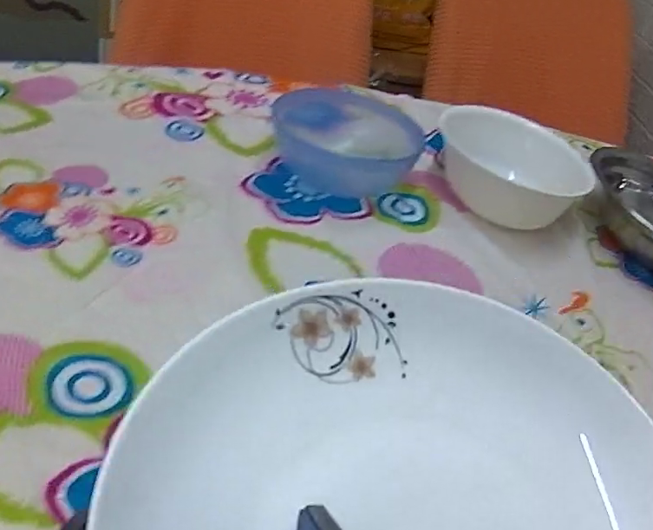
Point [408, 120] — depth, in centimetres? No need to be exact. 44 centimetres
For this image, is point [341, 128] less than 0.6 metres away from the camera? Yep
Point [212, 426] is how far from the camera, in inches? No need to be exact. 6 inches
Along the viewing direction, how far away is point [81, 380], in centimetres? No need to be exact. 27 centimetres
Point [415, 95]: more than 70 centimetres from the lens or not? Yep
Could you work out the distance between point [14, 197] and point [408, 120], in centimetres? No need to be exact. 26 centimetres
